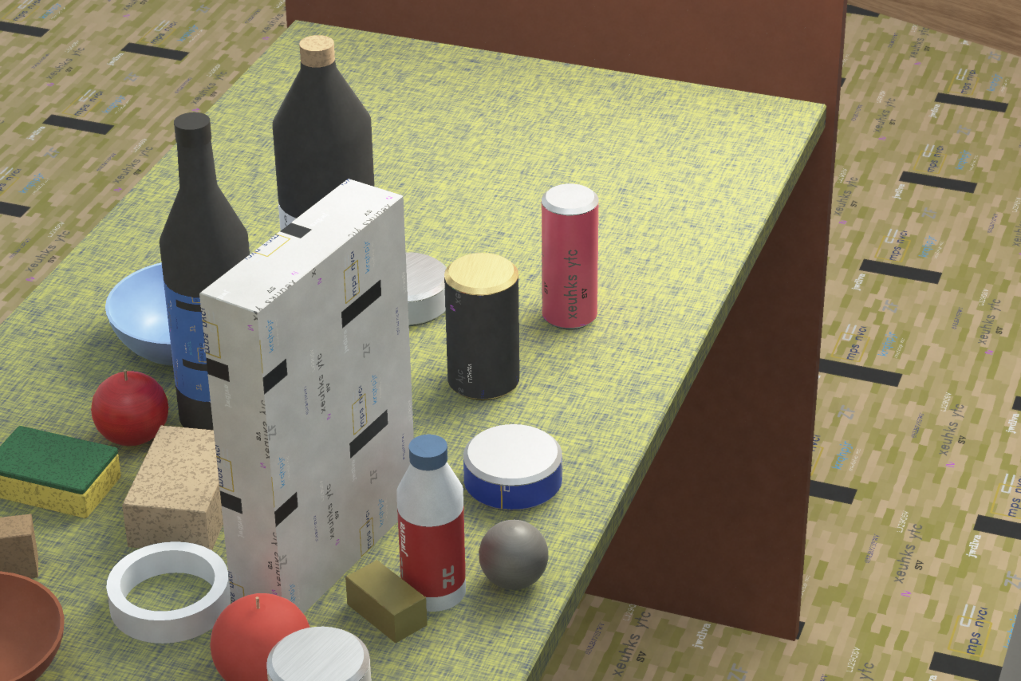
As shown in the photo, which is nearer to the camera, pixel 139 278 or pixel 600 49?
pixel 139 278

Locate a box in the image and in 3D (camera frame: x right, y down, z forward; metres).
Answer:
[311,394], at (-0.153, 0.041, 1.793)

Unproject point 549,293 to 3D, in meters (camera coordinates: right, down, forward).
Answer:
(0.036, -0.045, 2.198)

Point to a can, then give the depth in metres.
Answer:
(513, 467), 1.983 metres

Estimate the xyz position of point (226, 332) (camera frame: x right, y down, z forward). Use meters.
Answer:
(-0.209, -0.006, 1.721)

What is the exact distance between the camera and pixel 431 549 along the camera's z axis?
1.848 metres

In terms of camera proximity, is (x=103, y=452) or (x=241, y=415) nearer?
(x=241, y=415)

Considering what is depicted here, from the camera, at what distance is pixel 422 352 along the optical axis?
218.7 cm

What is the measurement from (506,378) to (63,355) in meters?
0.423

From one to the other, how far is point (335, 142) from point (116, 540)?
0.393 meters

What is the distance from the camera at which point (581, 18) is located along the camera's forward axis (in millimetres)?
2625

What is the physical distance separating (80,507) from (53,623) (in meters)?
0.163

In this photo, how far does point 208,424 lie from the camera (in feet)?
6.799

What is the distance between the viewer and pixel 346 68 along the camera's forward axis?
2658 millimetres

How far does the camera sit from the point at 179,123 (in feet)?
6.357

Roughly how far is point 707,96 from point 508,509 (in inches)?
30.33

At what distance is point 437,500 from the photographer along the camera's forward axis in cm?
182.6

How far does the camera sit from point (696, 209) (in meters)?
2.395
